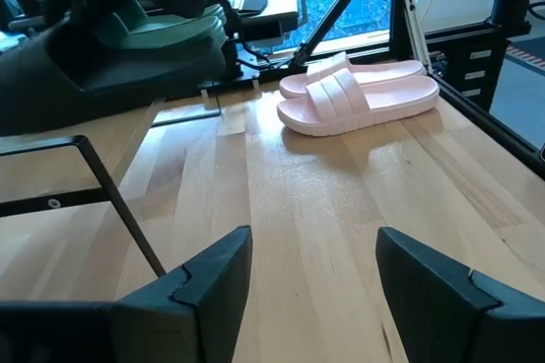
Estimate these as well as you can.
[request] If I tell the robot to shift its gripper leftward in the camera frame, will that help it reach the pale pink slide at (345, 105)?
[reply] no
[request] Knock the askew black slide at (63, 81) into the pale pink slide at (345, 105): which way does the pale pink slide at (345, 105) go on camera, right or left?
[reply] right
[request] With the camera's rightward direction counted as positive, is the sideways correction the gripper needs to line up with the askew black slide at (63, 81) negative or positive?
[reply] negative
